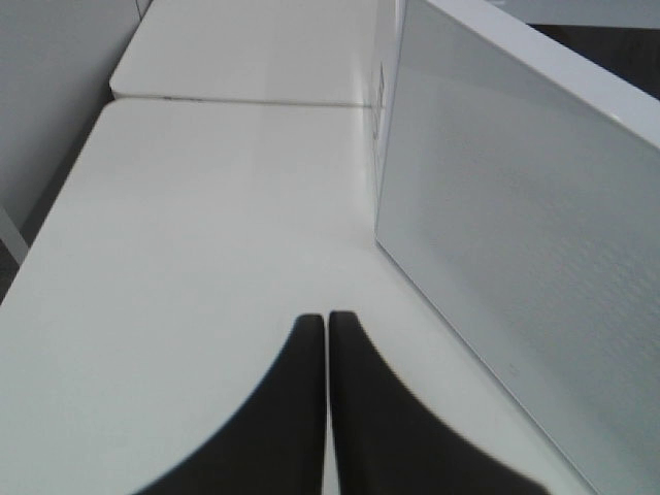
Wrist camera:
Taking depth into account, the spot at (146, 438) and the spot at (451, 385) are 232 mm apart.
The distance from the camera to the spot at (334, 190) is 551 mm.
The distance from the camera to the spot at (523, 73) is 273 mm.
Of the spot at (451, 385) and the spot at (485, 89), the more distant from the viewpoint is the spot at (451, 385).
The estimated depth of the spot at (146, 459) from the camera is 364 mm.
The depth of the spot at (548, 451) is 369 mm.
The vector from the spot at (334, 190) to the spot at (485, 89) has a length of 267 mm.
